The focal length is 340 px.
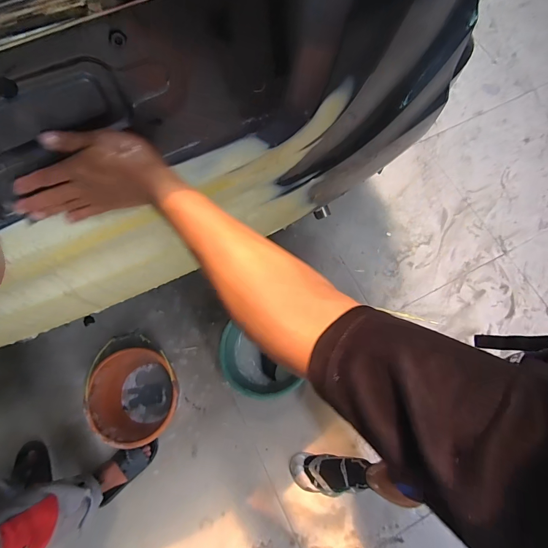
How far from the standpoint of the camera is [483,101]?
1.53m

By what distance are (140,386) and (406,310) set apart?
100.6cm

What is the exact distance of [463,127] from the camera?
1501 millimetres

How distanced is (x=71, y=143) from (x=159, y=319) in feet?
3.38

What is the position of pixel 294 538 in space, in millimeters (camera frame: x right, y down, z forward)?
(64, 843, 1077)

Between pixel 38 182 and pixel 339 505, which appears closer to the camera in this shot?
pixel 38 182

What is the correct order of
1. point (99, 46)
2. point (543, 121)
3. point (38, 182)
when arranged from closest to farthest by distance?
point (99, 46) < point (38, 182) < point (543, 121)

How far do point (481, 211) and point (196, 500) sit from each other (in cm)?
152.8

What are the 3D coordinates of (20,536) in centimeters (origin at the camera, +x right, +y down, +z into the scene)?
(-46.9, 48.6, 62.5)

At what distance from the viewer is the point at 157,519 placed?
106.0 centimetres

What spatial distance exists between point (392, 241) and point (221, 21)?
1.16 m

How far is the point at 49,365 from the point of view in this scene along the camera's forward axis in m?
1.25

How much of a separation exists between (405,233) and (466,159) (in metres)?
0.49

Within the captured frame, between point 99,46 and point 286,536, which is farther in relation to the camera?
point 286,536

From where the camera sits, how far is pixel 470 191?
1420 millimetres

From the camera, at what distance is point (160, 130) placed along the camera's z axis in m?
0.39

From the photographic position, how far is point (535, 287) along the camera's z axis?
4.254 feet

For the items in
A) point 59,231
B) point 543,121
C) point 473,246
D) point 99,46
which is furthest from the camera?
point 543,121

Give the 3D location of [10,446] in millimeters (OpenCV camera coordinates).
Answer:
(-918, 601, 1174)

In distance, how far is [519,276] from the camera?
1308 millimetres

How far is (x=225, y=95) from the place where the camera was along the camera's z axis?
1.280 ft

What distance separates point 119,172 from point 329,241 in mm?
1070

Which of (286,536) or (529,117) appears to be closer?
(286,536)
